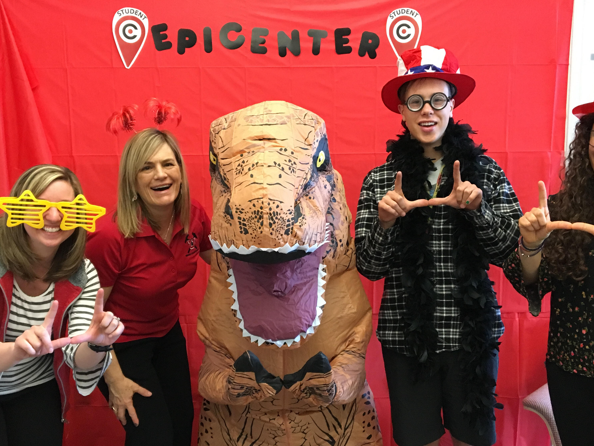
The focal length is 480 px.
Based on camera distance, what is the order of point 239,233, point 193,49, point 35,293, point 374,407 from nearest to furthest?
point 239,233, point 35,293, point 374,407, point 193,49

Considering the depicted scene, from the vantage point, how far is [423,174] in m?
1.73

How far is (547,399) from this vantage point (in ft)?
8.15

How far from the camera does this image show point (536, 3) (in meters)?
2.53

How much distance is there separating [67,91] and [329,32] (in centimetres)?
145

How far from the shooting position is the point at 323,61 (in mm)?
2594

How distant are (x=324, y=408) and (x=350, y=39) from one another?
185cm

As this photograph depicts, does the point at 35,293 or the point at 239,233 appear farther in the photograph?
the point at 35,293

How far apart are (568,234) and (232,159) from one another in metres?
1.11

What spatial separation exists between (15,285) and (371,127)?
1.85 m

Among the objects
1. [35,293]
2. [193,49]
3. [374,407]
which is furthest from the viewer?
[193,49]

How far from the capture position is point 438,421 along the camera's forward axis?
5.80 ft

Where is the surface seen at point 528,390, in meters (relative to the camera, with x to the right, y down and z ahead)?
(1.31, 0.94, 2.75)

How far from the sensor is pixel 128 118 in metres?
2.13

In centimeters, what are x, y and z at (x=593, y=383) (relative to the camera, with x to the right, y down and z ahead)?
(96, 52, 157)

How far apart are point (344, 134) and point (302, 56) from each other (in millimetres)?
472

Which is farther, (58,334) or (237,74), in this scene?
(237,74)

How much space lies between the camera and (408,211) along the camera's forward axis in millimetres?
1694

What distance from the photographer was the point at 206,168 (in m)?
2.66

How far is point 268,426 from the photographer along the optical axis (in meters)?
1.75

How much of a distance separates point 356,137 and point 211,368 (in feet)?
4.88

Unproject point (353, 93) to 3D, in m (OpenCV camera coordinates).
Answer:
(0.31, -0.70, 2.62)

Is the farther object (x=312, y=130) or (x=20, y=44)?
(x=20, y=44)
